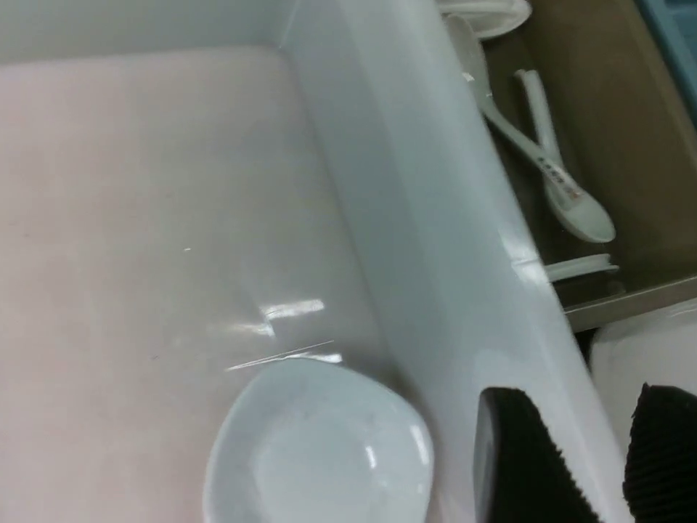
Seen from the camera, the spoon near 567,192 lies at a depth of 50.1 cm.
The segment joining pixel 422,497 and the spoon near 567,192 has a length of 25.6 cm.
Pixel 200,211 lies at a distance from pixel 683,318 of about 37.7 cm.
